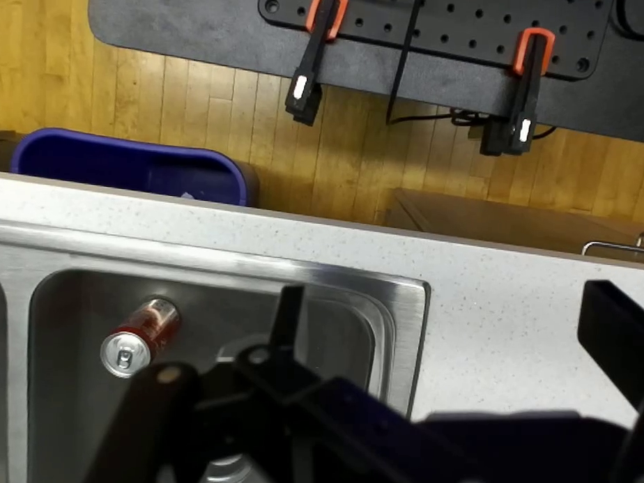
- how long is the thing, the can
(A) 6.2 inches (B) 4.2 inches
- B
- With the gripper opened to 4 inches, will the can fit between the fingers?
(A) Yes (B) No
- A
